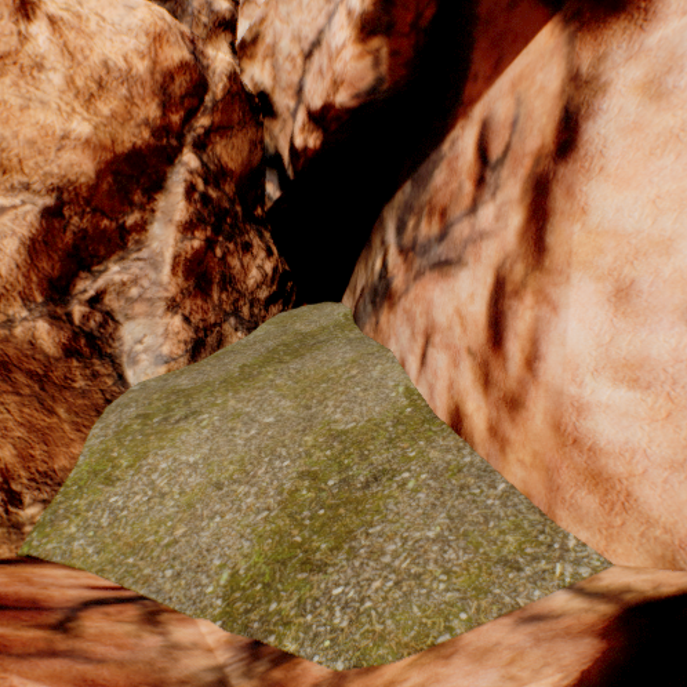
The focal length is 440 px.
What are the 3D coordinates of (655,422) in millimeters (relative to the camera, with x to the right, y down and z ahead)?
(2045, 530, 2868)

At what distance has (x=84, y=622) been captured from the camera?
314cm

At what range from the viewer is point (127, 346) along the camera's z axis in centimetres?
768

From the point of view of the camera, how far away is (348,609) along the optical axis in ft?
10.00

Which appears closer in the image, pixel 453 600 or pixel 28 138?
pixel 453 600

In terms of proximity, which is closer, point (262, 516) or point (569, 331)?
point (569, 331)

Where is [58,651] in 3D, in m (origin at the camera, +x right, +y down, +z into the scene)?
(-1.84, 1.99, 2.66)

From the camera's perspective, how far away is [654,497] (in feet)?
9.21

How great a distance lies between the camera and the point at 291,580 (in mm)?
3512

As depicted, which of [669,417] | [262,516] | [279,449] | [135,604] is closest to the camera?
[669,417]

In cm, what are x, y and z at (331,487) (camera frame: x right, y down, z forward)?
(-13, 154, 456)

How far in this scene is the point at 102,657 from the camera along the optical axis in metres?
2.69

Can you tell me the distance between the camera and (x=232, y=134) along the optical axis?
8290 mm

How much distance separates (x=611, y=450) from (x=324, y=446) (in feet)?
9.93

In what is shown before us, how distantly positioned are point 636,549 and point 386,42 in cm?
617

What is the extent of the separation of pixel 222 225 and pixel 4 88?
3543 millimetres

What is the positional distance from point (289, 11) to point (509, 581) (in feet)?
27.5

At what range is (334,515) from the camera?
4.19 meters

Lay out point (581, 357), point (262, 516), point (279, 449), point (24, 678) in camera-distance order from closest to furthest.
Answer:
point (24, 678) < point (581, 357) < point (262, 516) < point (279, 449)

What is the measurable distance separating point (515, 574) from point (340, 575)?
1323 millimetres

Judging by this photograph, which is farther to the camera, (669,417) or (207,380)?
(207,380)

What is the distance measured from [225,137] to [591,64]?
6212 millimetres

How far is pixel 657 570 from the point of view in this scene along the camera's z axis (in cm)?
271
